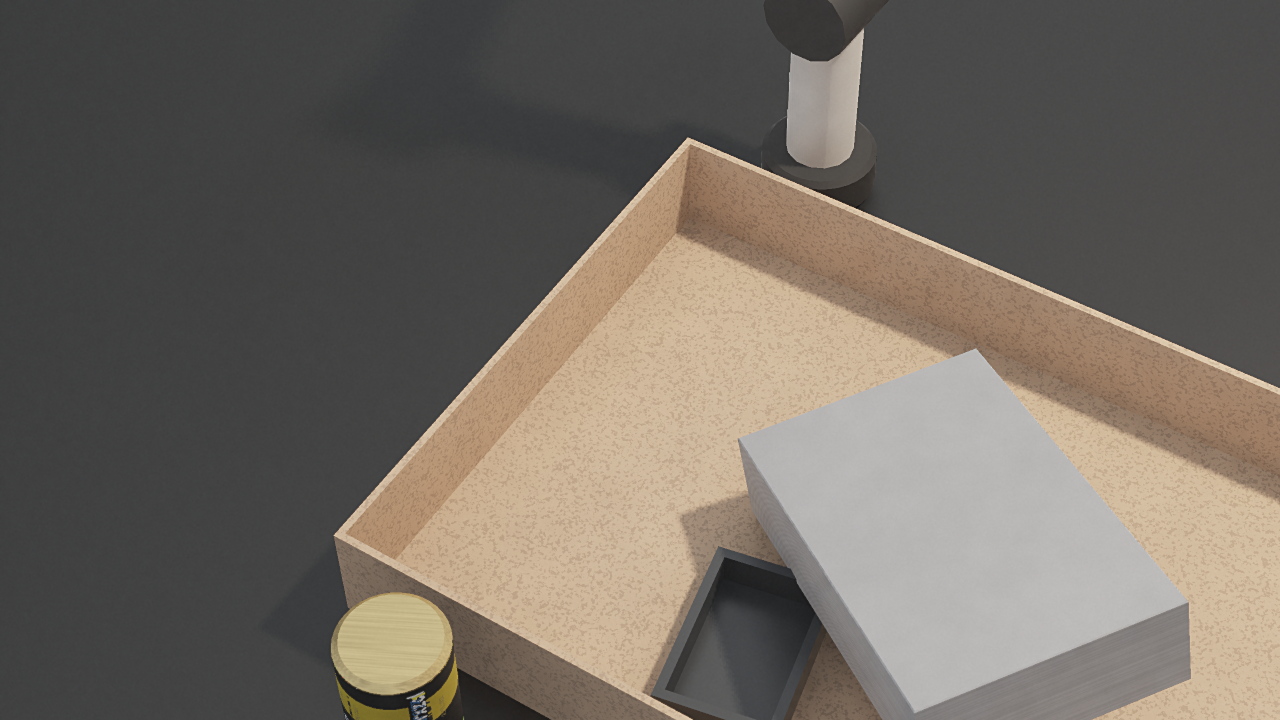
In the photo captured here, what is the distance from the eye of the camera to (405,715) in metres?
1.175

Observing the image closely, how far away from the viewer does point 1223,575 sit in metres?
1.342

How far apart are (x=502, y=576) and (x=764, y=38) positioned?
539 mm

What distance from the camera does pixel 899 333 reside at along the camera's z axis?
4.840 feet

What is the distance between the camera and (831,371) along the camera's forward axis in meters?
1.454

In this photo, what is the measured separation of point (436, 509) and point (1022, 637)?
0.401m

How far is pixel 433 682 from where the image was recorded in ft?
3.830

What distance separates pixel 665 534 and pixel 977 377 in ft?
0.715

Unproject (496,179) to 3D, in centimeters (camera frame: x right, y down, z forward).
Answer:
(-10.5, -13.2, 158.1)

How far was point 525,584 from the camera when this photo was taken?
1.343 m

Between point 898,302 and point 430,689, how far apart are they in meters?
0.480

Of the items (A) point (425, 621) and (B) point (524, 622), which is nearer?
(A) point (425, 621)

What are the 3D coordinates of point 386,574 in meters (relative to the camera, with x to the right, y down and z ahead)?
(-0.149, 0.126, 1.276)

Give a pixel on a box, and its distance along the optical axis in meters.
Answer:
(964,554), 1.220 meters

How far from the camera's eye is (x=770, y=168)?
1.541 metres

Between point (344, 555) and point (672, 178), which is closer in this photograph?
point (344, 555)

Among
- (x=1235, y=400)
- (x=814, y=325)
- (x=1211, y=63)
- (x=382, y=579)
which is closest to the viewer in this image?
(x=382, y=579)

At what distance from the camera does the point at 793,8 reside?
1.426 m
